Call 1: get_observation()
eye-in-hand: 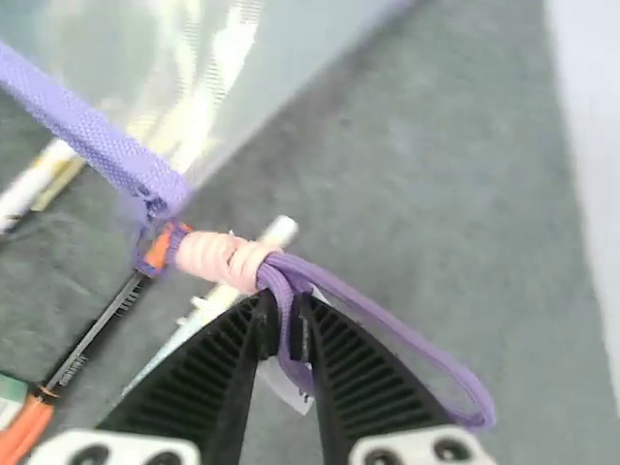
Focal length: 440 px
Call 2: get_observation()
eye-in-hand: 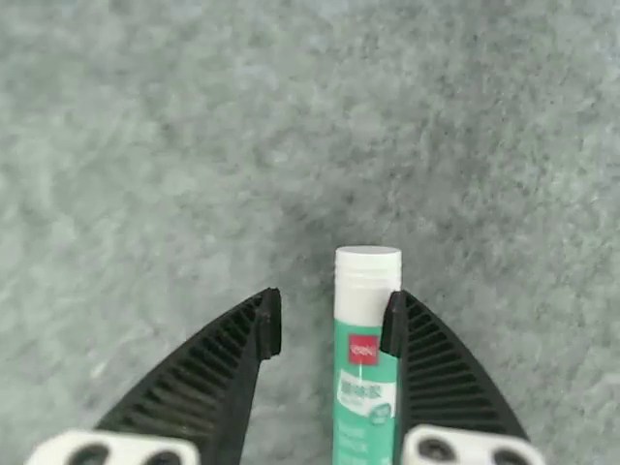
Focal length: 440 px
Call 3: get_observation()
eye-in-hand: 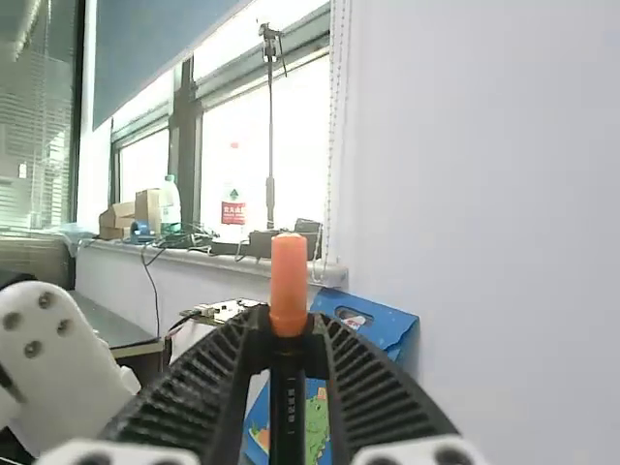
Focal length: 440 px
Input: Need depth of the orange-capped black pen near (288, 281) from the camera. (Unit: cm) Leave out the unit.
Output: 11.4
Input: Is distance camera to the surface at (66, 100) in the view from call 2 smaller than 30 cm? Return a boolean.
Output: true
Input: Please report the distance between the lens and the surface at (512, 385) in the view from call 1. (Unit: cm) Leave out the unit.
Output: 34.8
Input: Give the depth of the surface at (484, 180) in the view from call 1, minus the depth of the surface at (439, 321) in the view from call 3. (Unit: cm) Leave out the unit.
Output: -22.7
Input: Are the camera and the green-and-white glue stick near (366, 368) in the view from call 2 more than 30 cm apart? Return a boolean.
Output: false
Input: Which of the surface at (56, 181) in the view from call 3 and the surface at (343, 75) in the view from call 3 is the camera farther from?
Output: surface at (56, 181) in the view from call 3
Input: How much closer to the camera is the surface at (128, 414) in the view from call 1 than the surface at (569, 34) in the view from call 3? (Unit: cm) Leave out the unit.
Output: 37.7
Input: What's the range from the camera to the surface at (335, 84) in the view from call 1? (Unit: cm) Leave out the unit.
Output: 26.0
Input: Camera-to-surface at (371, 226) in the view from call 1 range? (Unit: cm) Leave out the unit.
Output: 27.8
